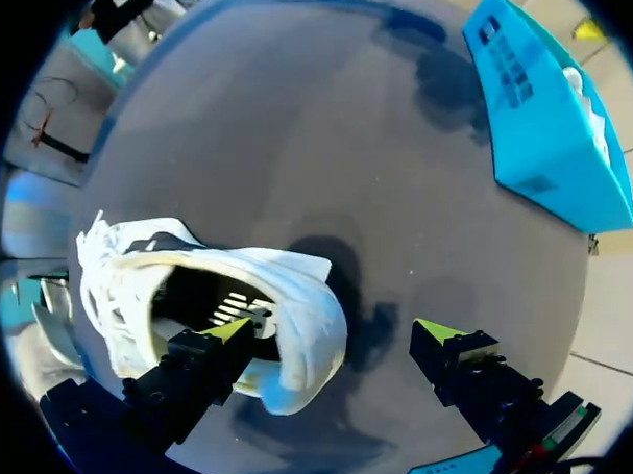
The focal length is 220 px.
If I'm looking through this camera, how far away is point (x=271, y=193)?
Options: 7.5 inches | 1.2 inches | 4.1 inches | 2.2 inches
7.5 inches

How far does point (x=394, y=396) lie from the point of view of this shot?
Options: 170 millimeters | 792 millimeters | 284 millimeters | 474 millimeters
170 millimeters

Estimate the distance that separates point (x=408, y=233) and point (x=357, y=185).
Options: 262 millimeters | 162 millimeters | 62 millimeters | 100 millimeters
62 millimeters

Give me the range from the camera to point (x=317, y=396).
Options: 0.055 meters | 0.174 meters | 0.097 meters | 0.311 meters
0.174 meters

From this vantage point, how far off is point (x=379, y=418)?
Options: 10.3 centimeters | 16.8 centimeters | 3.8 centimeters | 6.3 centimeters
16.8 centimeters

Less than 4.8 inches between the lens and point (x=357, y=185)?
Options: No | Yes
No

